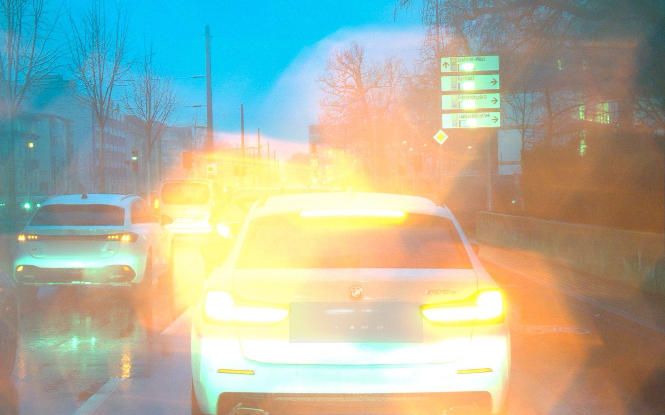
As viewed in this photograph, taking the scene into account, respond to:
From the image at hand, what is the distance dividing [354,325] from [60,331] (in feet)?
33.3

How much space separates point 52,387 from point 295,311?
10239 millimetres

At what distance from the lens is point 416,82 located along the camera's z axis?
35996 mm

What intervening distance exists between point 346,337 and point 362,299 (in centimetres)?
21

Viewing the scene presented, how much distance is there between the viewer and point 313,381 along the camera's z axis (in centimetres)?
607

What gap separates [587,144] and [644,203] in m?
9.13

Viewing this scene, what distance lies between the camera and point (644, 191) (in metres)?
20.3

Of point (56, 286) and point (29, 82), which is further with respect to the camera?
point (29, 82)

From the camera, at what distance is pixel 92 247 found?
1569 cm

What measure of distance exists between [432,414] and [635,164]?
15.3 meters

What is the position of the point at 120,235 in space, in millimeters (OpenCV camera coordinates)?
(-2784, 424, 15759)

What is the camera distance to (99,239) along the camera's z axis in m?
15.7

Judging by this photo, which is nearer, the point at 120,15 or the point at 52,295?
the point at 52,295

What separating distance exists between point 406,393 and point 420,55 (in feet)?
99.5

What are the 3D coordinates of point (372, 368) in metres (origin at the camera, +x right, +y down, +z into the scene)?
(0.22, 0.85, 6.11)

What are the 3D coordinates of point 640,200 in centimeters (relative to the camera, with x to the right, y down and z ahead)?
(550, -6, 2101)

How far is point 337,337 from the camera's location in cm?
613

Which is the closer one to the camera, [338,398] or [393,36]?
[338,398]

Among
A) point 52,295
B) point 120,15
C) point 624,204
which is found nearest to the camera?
point 52,295

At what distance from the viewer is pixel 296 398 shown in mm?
6028

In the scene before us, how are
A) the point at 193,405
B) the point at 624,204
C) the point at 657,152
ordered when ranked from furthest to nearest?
the point at 624,204
the point at 657,152
the point at 193,405

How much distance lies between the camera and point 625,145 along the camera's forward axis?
23.4 m

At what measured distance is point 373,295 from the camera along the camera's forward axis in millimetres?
6127
